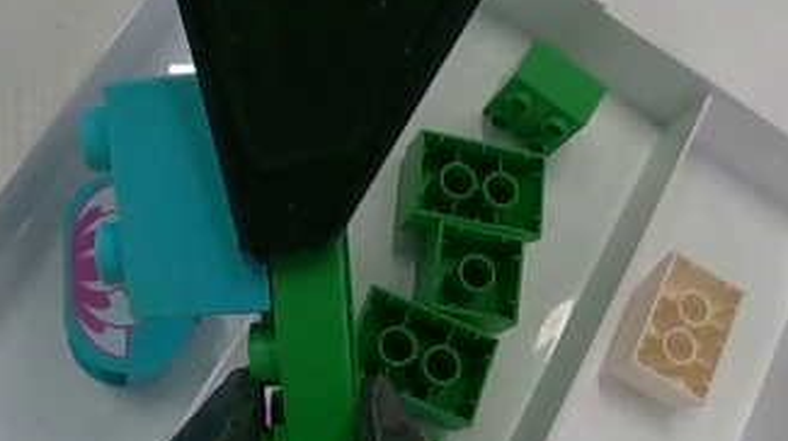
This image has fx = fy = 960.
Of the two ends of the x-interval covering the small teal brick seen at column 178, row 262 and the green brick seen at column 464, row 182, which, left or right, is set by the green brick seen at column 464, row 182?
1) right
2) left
1) right
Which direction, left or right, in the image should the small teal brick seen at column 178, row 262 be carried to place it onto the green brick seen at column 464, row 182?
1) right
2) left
1) right
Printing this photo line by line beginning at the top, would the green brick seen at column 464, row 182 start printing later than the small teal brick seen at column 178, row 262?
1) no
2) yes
1) no
